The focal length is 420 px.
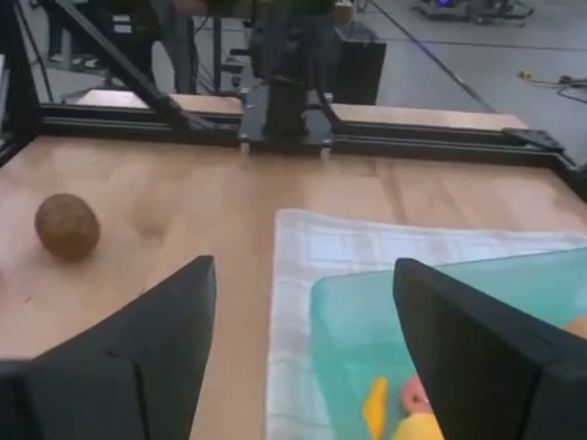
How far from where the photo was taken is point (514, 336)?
0.228ft

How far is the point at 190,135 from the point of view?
561 mm

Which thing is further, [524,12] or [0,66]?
[524,12]

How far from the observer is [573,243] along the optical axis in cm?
44.9

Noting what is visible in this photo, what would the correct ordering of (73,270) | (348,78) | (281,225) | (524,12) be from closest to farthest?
1. (73,270)
2. (281,225)
3. (348,78)
4. (524,12)

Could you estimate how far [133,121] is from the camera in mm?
576

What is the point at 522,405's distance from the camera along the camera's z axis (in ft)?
0.211

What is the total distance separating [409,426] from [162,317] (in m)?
0.203

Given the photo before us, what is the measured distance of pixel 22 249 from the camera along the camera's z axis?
0.370 meters

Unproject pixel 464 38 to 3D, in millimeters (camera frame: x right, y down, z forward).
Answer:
(1733, -1860, 4367)

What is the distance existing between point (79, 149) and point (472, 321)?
1.867ft

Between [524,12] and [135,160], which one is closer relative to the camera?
[135,160]

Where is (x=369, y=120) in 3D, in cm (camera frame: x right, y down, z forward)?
(11.5, -15.5, 65.4)

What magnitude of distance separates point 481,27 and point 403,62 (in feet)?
5.649

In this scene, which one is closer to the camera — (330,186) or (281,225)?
(281,225)

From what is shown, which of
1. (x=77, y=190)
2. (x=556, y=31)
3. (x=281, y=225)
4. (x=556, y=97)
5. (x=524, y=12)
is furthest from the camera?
(x=524, y=12)

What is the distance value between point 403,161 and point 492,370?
1.732 feet

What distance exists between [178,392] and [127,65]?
523 millimetres

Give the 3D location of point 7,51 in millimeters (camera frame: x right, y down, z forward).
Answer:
(-358, -211, 489)

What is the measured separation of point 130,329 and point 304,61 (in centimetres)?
48.4

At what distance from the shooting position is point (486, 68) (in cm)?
374.9

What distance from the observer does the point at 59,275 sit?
1.146ft

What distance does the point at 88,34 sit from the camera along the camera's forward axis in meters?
0.483
